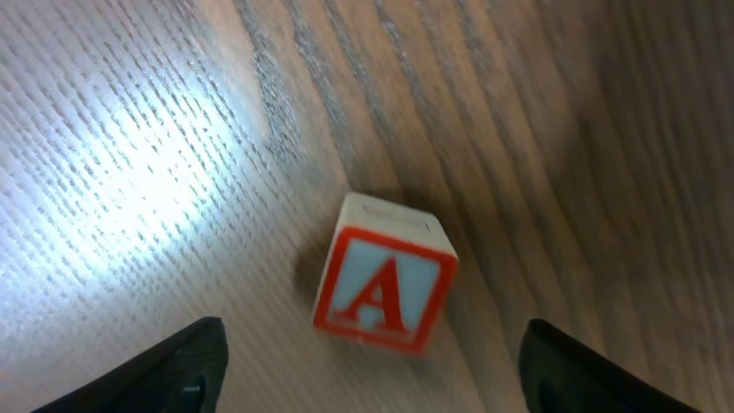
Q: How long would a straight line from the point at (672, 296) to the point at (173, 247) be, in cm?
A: roughly 16.7 cm
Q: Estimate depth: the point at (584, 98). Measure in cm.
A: 10.7 cm or so.
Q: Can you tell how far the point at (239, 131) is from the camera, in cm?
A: Roughly 10.9 cm.
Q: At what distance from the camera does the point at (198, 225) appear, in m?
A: Roughly 0.118 m from the viewpoint.
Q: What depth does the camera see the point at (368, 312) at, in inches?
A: I'd estimate 3.6 in.
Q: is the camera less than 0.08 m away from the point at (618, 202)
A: No
